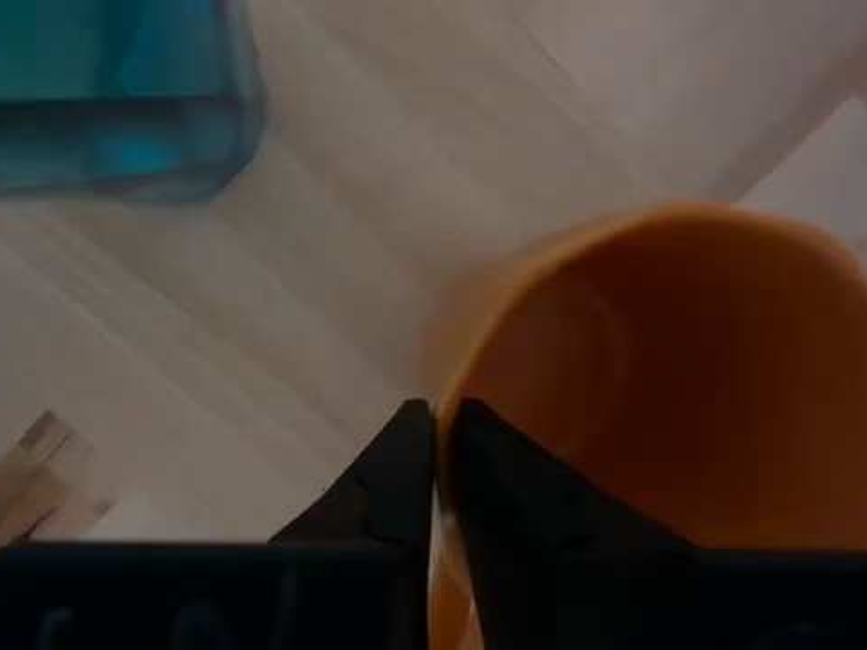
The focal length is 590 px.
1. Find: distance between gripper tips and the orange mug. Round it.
About 9 centimeters straight-line.
